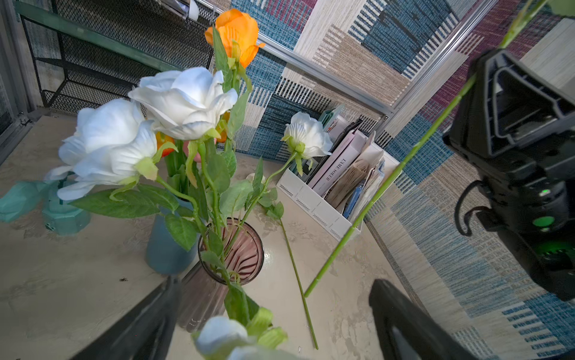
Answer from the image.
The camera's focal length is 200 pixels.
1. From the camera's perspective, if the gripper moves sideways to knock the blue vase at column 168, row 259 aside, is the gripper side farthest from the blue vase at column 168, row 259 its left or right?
Right
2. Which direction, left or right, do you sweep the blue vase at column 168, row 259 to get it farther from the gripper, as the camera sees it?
Left
